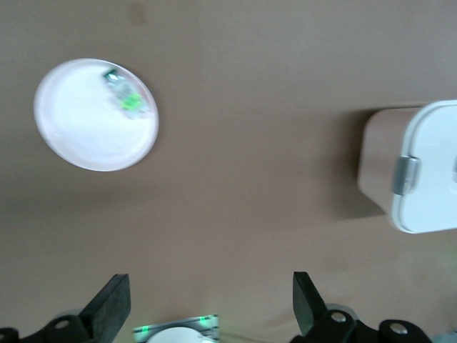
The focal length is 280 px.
lateral and vertical gripper move to the pink plate near (86, 139) = left 24.3 cm, then up 9.5 cm
fingertips to the pink plate near (86, 139) along approach axis = 32.4 cm
